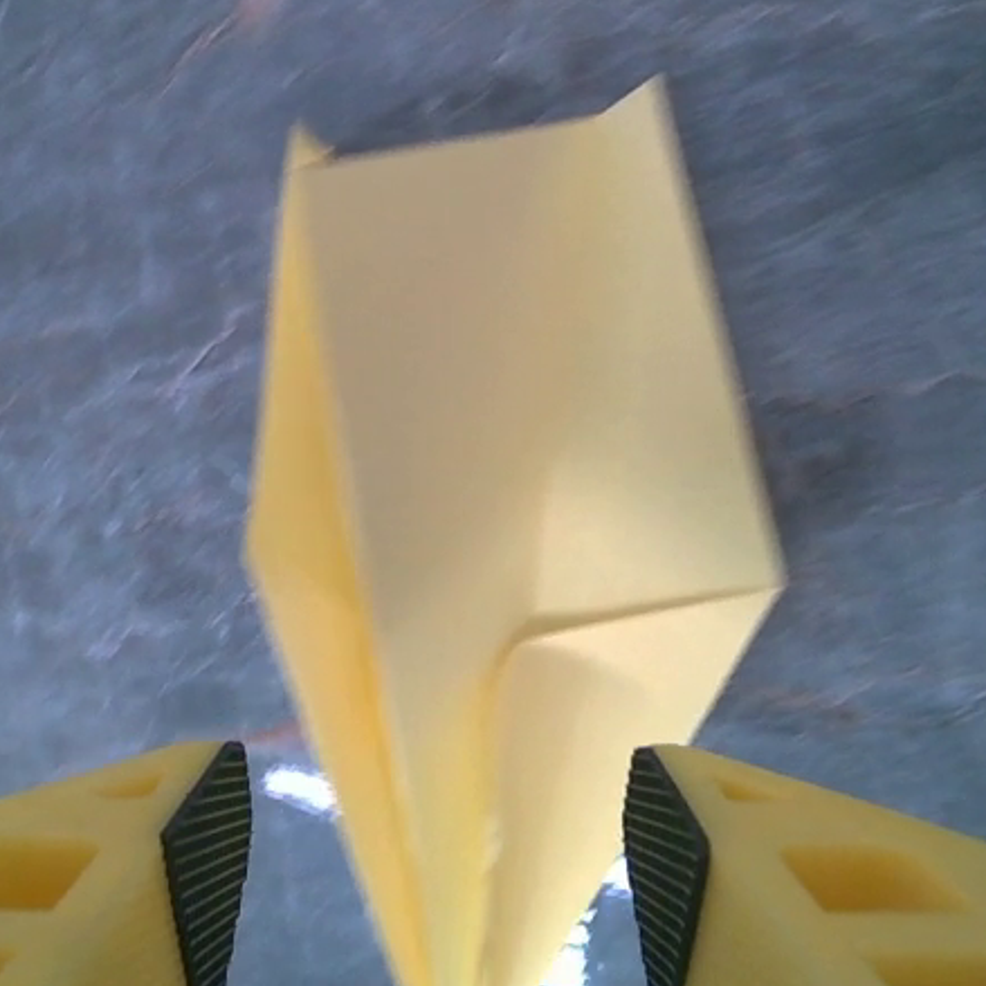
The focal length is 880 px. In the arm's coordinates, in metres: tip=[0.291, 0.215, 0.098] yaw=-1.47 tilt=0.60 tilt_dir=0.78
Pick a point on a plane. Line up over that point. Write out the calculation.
Plane: pixel (495, 436)
Going straight down, the gripper lands at: (606, 637)
Offset right in the picture ≈ -0.020 m
Offset up in the picture ≈ 0.039 m
Picture right, in the arm's axes = (cos(yaw), sin(yaw)) = (cos(-1.47), sin(-1.47)) = (0.101, -0.995)
Picture up, in the arm's axes = (-sin(yaw), cos(yaw)) = (0.995, 0.101)
Move = offset right · picture right + offset up · picture up = -0.020 · (0.101, -0.995) + 0.039 · (0.995, 0.101) = (0.037, 0.024) m
New position = tip + move = (0.291, 0.215) + (0.037, 0.024) = (0.328, 0.239) m
Distance to move = √(0.037² + 0.024²) = 0.044 m
Lined up before moving (within 0.02 m)? 0.044 ≥ 0.02, so no
